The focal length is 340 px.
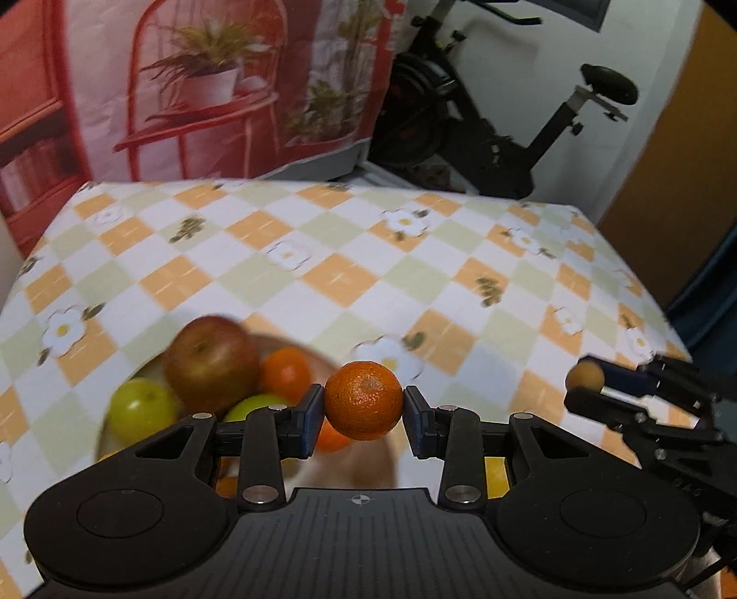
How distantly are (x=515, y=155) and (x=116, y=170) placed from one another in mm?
1191

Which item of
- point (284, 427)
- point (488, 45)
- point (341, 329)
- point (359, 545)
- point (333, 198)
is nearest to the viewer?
point (359, 545)

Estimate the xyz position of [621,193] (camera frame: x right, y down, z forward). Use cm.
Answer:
(66.7, -30.4, 66.1)

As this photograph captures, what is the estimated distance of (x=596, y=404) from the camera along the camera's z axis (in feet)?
0.513

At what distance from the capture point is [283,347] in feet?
0.782

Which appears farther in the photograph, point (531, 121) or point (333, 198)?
point (531, 121)

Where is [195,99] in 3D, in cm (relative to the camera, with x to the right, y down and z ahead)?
(-36.8, -47.2, 59.2)

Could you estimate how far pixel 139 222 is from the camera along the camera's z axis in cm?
33.1

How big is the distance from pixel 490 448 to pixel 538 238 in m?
0.443

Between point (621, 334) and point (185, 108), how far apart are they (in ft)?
2.951

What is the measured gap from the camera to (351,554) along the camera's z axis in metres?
0.044

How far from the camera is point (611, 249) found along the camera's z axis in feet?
1.639

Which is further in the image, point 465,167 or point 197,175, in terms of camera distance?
point 465,167

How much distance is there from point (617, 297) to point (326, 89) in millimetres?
952

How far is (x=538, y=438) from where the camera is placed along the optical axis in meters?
0.084

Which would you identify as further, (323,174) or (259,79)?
(323,174)

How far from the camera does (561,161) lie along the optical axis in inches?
46.32

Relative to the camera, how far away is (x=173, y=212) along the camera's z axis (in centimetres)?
35.0

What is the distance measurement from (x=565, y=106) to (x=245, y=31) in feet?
3.177

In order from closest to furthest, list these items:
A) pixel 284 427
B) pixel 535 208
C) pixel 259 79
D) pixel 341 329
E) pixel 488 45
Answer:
pixel 284 427 < pixel 341 329 < pixel 535 208 < pixel 259 79 < pixel 488 45

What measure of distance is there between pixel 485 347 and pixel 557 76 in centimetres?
132.8

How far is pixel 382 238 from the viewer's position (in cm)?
37.9

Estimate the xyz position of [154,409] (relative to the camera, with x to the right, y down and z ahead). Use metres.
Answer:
(-0.124, 0.058, 0.173)
